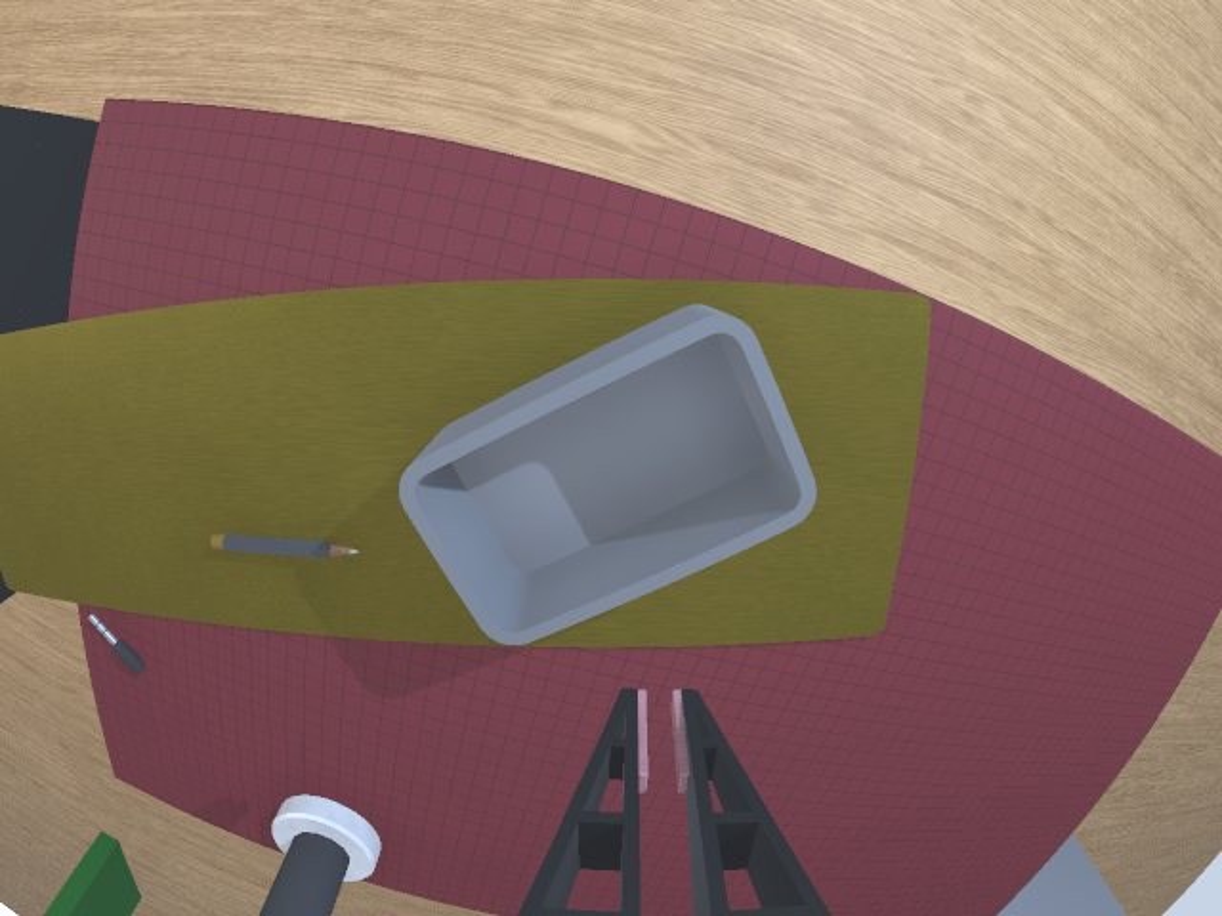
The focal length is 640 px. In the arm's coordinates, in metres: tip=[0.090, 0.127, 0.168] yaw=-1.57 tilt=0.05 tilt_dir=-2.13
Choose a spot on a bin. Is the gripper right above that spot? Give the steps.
Bin: pixel (611, 476)
Where the gripper would land: (629, 464)
Error right in the picture ≈ -0.009 m
Error up in the picture ≈ -0.006 m
Picture right, in the arm's axes = (cos(yaw), sin(yaw)) = (cos(-1.57), sin(-1.57)) = (0.001, -1.000)
Picture up, in the arm's axes = (-sin(yaw), cos(yaw)) = (1.000, 0.001)
Move = error right · picture right + error up · picture up = -0.009 · (0.001, -1.000) + (-0.006) · (1.000, 0.001) = (-0.006, 0.009) m
Target = tip + move = (0.090, 0.127) + (-0.006, 0.009) = (0.084, 0.136) m
Length of the move = √((-0.006)² + 0.009²) = 0.011 m
Lined up (within 0.02 m)? 0.011 < 0.02, so yes
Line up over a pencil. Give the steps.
Pencil: pixel (279, 546)
Where the gripper would land: (629, 464)
Error right in the picture ≈ -0.200 m
Error up in the picture ≈ -0.051 m
Picture right, in the arm's axes = (cos(yaw), sin(yaw)) = (cos(-1.57), sin(-1.57)) = (0.001, -1.000)
Picture up, in the arm's axes = (-sin(yaw), cos(yaw)) = (1.000, 0.001)
Move = error right · picture right + error up · picture up = -0.200 · (0.001, -1.000) + (-0.051) · (1.000, 0.001) = (-0.051, 0.200) m
Target = tip + move = (0.090, 0.127) + (-0.051, 0.200) = (0.039, 0.327) m
Length of the move = √((-0.051)² + 0.200²) = 0.206 m
Lined up already (within 0.02 m)? 0.206 ≥ 0.02, so no
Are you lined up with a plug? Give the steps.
Plug: pixel (119, 647)
Where the gripper would land: (629, 464)
Error right in the picture ≈ -0.372 m
Error up in the picture ≈ -0.148 m
Picture right, in the arm's axes = (cos(yaw), sin(yaw)) = (cos(-1.57), sin(-1.57)) = (0.001, -1.000)
Picture up, in the arm's axes = (-sin(yaw), cos(yaw)) = (1.000, 0.001)
Move = error right · picture right + error up · picture up = -0.372 · (0.001, -1.000) + (-0.148) · (1.000, 0.001) = (-0.148, 0.372) m
Target = tip + move = (0.090, 0.127) + (-0.148, 0.372) = (-0.058, 0.499) m
Length of the move = √((-0.148)² + 0.372²) = 0.400 m
Lined up (within 0.02 m)? 0.400 ≥ 0.02, so no
